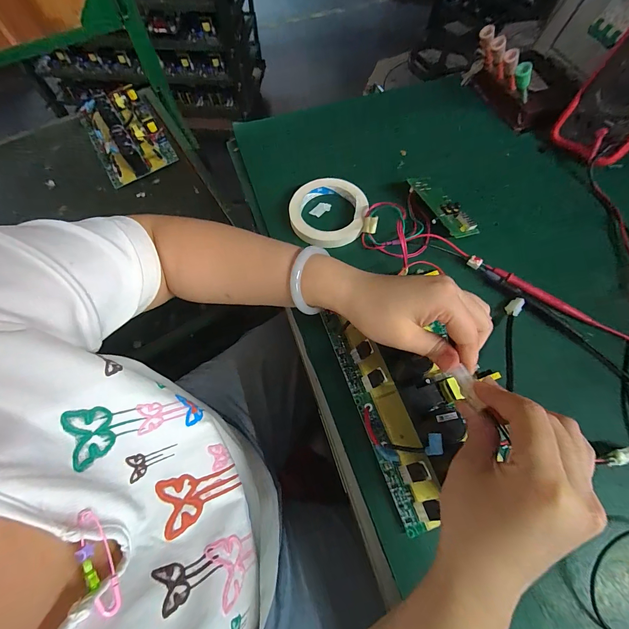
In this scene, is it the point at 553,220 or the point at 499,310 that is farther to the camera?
the point at 553,220

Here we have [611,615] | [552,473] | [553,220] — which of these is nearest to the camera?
[552,473]

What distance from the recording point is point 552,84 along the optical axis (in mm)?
474

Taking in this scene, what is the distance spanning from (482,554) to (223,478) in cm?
19.9

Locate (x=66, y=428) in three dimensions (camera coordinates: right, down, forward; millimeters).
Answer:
(-161, 74, 207)

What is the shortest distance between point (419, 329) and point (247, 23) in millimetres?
1835

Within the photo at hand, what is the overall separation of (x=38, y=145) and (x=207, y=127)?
0.957 metres

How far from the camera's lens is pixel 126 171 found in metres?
0.637

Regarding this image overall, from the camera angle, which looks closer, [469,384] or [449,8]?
[469,384]

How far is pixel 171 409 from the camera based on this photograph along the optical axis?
0.260 metres

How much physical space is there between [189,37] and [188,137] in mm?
840

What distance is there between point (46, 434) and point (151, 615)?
0.127 metres

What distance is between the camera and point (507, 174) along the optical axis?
45.2cm

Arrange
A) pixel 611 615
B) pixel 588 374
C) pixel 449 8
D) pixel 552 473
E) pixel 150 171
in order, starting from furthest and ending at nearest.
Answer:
pixel 449 8, pixel 150 171, pixel 588 374, pixel 611 615, pixel 552 473

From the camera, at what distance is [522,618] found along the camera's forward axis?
0.269 meters

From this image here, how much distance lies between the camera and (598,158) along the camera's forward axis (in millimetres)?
424

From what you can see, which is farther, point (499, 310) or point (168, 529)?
point (499, 310)

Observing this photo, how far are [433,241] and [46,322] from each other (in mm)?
384

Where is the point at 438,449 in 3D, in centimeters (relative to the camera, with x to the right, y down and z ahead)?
(10.2, 11.2, 26.3)

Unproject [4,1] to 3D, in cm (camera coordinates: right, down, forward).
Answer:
(-52.3, -52.9, 53.8)

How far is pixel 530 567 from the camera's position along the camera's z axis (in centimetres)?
17.7

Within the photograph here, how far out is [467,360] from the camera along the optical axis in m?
0.244

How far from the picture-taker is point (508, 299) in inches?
14.57
